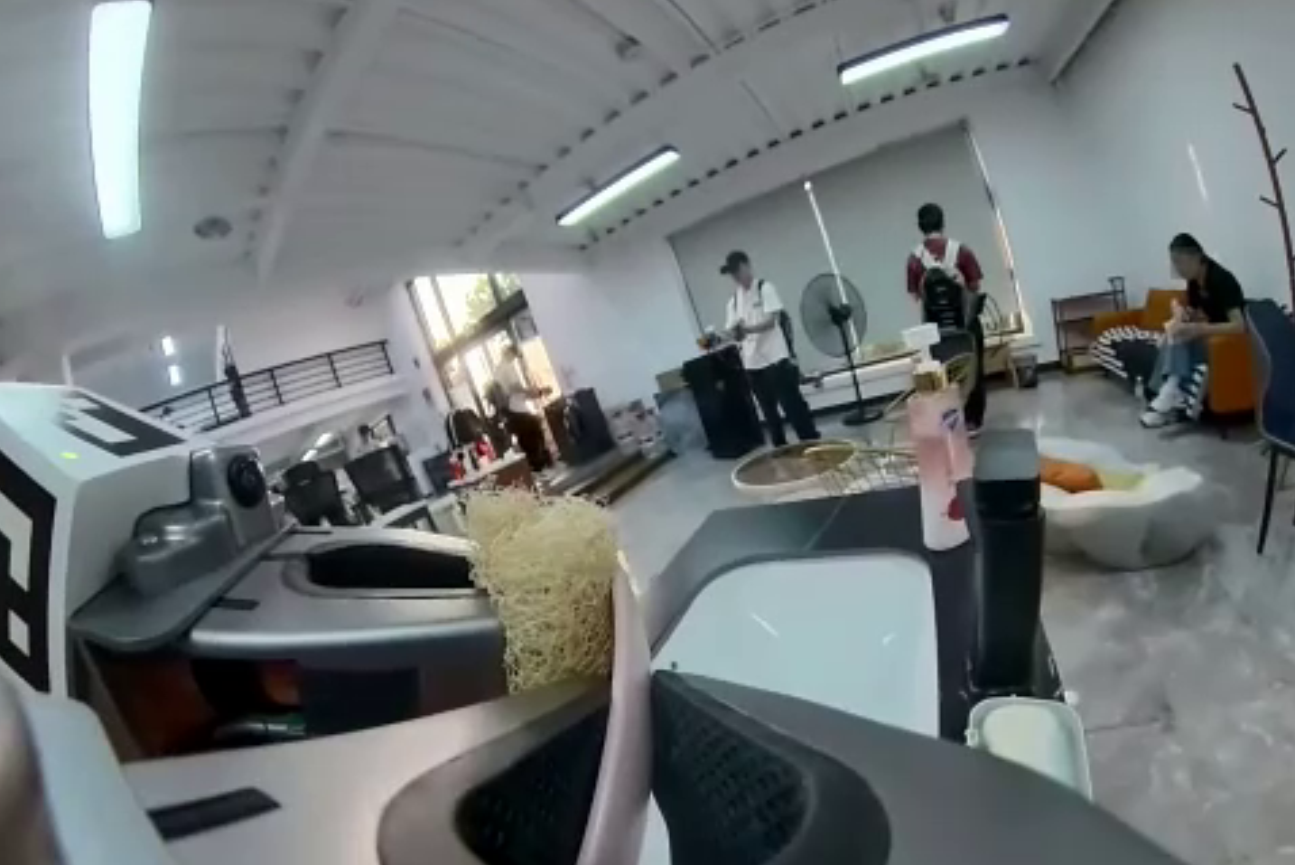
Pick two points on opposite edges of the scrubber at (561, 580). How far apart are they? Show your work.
Real span ≈ 3.5 cm
Edge pixels: (487, 593), (615, 572)
Span in the image = √((615 - 487)² + (593 - 572)²) = 130 px
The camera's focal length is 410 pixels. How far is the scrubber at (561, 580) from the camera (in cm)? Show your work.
Distance = focal length · real span / span in the image = 410 · 3.5 / 130 = 11.0 cm
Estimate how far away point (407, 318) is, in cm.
551.1
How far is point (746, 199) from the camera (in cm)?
394.8
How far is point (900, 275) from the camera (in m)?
3.557
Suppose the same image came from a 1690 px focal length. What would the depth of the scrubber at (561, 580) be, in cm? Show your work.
Distance = focal length · real span / span in the image = 1690 · 3.5 / 130 = 45.5 cm
